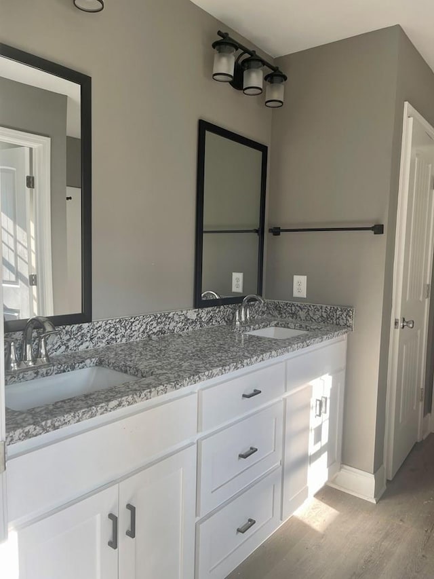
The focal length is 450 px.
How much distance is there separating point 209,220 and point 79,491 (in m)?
1.45

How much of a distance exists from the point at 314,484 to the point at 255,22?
2288mm

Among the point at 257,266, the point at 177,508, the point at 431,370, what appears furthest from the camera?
the point at 431,370

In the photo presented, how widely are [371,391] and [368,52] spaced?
174 cm

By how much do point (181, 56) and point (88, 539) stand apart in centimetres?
189

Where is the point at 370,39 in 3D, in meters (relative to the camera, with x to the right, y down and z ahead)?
(0.78, -1.26, 2.25)

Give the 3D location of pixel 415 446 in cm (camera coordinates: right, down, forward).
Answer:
(133, 105, 298)

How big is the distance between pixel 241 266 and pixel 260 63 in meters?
1.03

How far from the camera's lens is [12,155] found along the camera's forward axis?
139 centimetres

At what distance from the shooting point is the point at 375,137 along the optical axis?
2.26 m

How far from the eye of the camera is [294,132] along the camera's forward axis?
255 centimetres

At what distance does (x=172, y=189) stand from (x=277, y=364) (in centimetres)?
90

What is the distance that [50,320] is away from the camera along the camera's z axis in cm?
155

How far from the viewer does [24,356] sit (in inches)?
55.7

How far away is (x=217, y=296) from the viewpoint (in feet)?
7.62

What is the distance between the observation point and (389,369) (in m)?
2.42

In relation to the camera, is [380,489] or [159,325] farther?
[380,489]

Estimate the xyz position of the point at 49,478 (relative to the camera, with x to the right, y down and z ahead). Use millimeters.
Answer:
(-387, 438, 1031)

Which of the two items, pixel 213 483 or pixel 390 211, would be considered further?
pixel 390 211

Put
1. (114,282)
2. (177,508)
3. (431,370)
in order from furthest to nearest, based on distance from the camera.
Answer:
(431,370) → (114,282) → (177,508)

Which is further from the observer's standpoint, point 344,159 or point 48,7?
point 344,159

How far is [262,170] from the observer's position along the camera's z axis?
260 cm

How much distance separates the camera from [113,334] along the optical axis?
5.82ft
